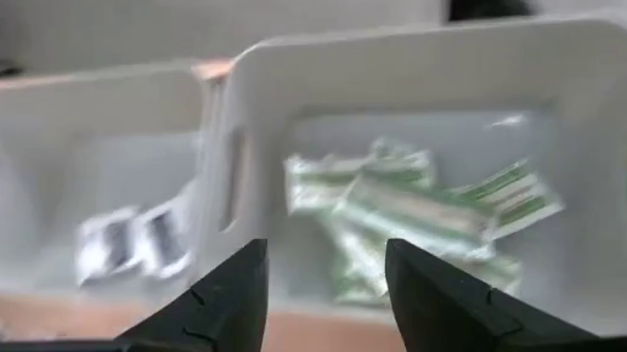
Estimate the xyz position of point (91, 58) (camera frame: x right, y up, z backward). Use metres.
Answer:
(-0.896, 0.473, -1.549)

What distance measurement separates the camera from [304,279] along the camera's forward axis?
0.812ft

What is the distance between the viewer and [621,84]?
6.95 inches

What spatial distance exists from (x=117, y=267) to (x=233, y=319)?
0.819ft

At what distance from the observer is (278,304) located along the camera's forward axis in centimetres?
24.3

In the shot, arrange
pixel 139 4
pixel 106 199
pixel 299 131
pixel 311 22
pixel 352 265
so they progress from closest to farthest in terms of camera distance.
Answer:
pixel 352 265 → pixel 299 131 → pixel 106 199 → pixel 311 22 → pixel 139 4

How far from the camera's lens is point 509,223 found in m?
0.221

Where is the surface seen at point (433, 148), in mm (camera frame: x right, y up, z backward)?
(74, 17, -249)

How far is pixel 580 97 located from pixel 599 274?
8.7cm

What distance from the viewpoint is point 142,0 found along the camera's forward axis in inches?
61.53

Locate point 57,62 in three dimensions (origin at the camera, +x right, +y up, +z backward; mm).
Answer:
(-1067, 473, -1589)

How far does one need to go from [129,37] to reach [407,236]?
1630 mm

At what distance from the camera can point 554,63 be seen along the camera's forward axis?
0.197m

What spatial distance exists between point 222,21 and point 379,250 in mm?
1408

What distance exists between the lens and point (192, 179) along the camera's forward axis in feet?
0.941

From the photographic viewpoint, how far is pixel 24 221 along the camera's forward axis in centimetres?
29.4

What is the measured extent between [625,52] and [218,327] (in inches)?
7.73

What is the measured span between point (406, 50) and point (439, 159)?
0.249 feet

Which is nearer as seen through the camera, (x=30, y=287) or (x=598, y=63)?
(x=598, y=63)

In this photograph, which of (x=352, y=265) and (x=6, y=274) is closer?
(x=352, y=265)

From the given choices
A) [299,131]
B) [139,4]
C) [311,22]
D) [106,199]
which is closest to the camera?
[299,131]

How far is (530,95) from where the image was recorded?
22.7 cm
